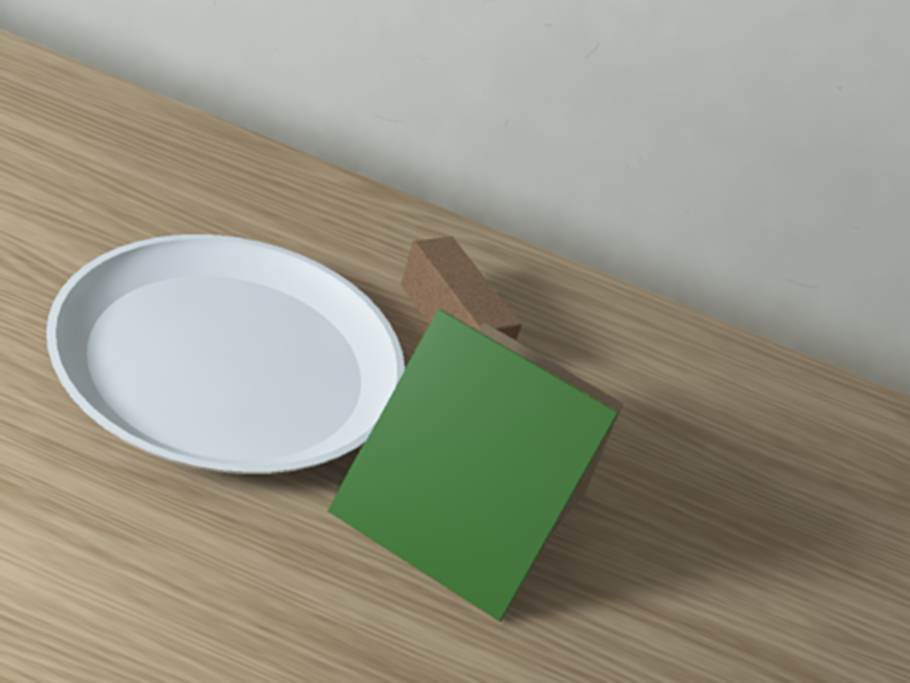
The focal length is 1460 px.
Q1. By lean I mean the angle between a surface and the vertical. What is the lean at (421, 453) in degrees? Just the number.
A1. 34

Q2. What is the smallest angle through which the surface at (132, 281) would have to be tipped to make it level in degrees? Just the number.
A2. 28

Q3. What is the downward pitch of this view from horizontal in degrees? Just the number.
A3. 38

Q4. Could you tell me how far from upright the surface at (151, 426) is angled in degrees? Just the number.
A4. 90

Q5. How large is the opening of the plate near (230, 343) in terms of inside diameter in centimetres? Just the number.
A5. 19

